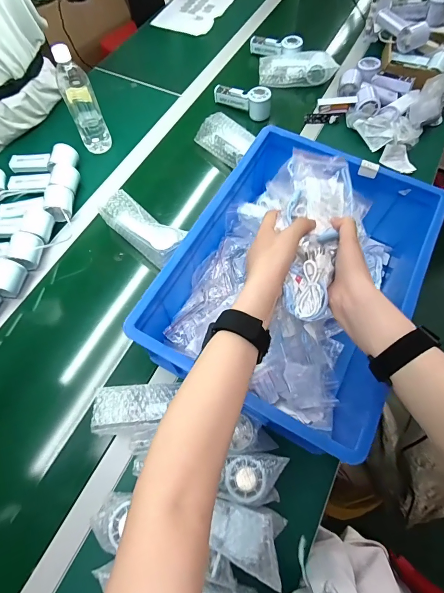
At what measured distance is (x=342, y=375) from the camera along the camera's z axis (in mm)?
543

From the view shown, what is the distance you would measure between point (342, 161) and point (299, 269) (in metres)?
0.181

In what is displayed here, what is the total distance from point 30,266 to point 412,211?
73.0 cm

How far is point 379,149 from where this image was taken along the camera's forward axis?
0.792 metres

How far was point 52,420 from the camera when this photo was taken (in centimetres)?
81.1

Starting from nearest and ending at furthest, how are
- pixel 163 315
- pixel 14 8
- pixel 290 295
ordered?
pixel 290 295
pixel 163 315
pixel 14 8

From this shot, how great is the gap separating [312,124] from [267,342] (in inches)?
29.10

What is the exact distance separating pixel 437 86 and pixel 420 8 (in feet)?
1.202

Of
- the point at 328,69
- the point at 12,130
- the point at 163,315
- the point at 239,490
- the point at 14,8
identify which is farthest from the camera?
the point at 328,69

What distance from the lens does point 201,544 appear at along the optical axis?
22.6cm

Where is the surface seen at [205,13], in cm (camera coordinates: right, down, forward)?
(-5.2, -91.3, 105.1)

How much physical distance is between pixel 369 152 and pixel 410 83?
199 millimetres

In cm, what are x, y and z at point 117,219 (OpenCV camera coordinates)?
(-20.9, -15.3, 64.7)

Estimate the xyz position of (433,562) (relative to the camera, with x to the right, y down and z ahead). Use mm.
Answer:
(604, 759, 930)

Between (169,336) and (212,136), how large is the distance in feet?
1.674

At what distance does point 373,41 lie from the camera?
0.966m

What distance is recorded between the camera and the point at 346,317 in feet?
1.130

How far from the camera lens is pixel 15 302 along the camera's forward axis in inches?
25.25

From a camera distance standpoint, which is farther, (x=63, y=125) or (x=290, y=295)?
(x=63, y=125)

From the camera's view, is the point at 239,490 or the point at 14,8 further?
the point at 14,8

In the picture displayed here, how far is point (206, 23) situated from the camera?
1.022m

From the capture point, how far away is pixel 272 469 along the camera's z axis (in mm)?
457

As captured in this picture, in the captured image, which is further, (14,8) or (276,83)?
(276,83)
